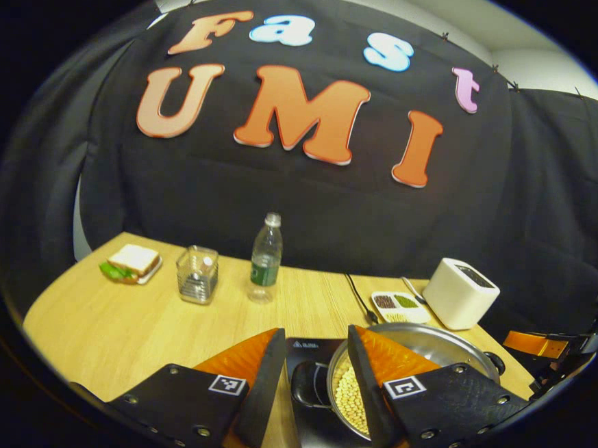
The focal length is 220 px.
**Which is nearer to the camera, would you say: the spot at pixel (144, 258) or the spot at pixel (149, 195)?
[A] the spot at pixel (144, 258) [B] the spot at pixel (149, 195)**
[A] the spot at pixel (144, 258)

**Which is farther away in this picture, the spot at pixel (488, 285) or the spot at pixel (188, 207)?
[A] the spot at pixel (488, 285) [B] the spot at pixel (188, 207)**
[B] the spot at pixel (188, 207)

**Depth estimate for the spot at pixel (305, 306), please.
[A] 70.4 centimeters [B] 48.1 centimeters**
[B] 48.1 centimeters

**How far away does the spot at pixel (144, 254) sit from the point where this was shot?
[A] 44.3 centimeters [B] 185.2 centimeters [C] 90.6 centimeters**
[A] 44.3 centimeters

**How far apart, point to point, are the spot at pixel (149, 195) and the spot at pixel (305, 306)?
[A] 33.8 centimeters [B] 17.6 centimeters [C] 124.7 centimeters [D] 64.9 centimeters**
[D] 64.9 centimeters

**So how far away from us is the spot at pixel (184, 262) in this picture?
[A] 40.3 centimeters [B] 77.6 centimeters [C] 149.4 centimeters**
[A] 40.3 centimeters

